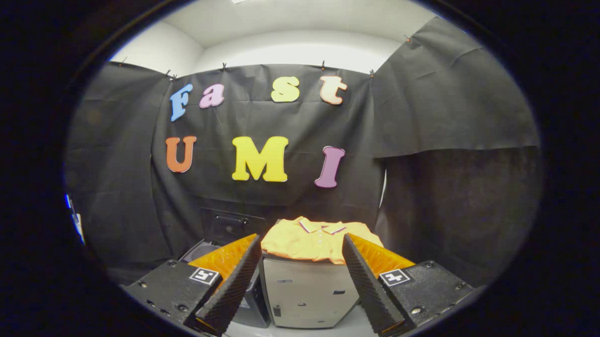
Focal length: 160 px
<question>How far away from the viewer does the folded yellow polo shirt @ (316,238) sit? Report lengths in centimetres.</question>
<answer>47.4 centimetres</answer>
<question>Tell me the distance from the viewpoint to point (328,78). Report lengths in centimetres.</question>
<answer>96.9 centimetres</answer>
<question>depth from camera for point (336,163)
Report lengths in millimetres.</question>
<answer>976 millimetres</answer>
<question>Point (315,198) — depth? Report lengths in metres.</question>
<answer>1.003 metres</answer>
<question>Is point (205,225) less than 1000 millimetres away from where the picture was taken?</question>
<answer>Yep</answer>
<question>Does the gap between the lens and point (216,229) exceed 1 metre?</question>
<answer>Nope</answer>
